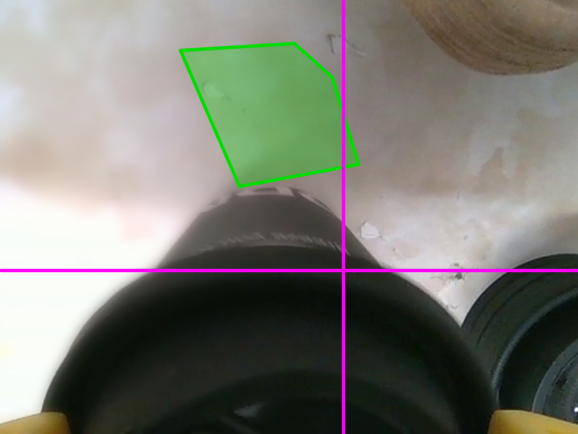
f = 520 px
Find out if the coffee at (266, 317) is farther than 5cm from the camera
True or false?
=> true
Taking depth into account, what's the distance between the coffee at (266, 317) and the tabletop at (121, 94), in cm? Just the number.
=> 14.6
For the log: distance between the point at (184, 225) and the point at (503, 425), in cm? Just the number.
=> 14.5
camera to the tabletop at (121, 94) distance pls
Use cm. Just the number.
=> 19.9
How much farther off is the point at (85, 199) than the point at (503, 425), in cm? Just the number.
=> 11.6
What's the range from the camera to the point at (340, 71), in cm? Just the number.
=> 20.1
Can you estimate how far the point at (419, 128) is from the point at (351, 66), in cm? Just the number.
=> 3.6
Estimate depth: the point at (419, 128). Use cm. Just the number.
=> 20.4
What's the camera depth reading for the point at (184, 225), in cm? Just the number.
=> 20.5
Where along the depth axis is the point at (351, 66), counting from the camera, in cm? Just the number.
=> 20.1
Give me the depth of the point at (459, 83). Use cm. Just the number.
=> 20.3
